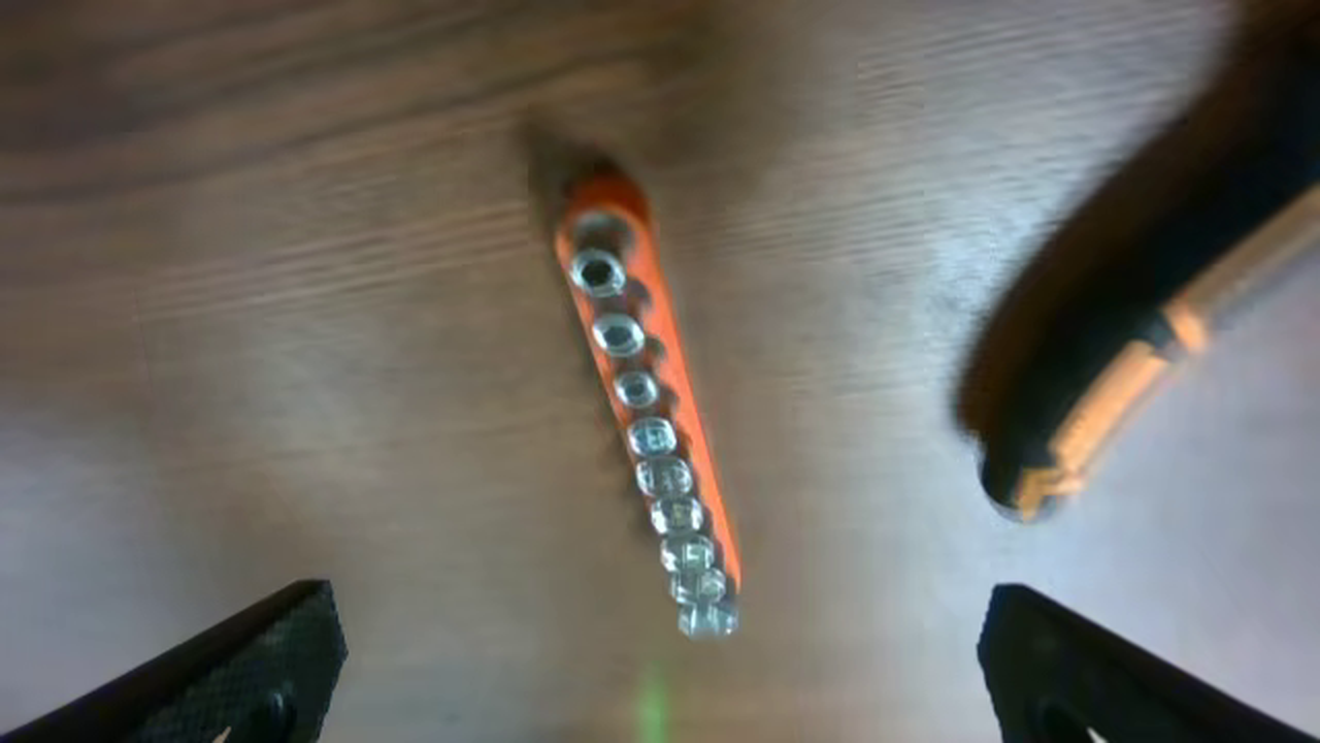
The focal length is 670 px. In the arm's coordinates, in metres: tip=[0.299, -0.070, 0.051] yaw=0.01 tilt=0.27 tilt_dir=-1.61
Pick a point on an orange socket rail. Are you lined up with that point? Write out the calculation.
Orange socket rail: pixel (607, 197)
Going straight down, the gripper lands at: (658, 406)
Gap right in the picture ≈ -0.009 m
Gap up in the picture ≈ 0.038 m
Picture right, in the arm's axes = (cos(yaw), sin(yaw)) = (cos(0.01), sin(0.01)) = (1.000, 0.010)
Picture up, in the arm's axes = (-sin(yaw), cos(yaw)) = (-0.010, 1.000)
Move = gap right × picture right + gap up × picture up = -0.009 × (1.000, 0.010) + 0.038 × (-0.010, 1.000) = (-0.009, 0.038) m
Goal = tip + move = (0.299, -0.070) + (-0.009, 0.038) = (0.290, -0.032) m
Distance to move = √((-0.009)² + 0.038²) = 0.039 m
Lined up (within 0.02 m)? 0.039 ≥ 0.02, so no
